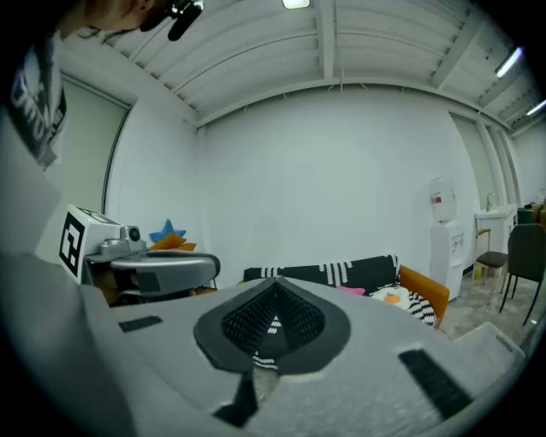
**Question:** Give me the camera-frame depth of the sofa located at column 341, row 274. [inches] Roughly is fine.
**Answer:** 43 in

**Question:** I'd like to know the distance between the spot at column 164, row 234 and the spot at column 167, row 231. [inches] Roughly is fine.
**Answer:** 2 in

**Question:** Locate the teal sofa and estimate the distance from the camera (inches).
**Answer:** I'd need a view that shows the teal sofa, and this one doesn't.

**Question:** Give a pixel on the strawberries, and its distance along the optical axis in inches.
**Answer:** I can't see the strawberries here.

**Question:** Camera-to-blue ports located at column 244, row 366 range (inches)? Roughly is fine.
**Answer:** The camera can't see the blue ports from here.

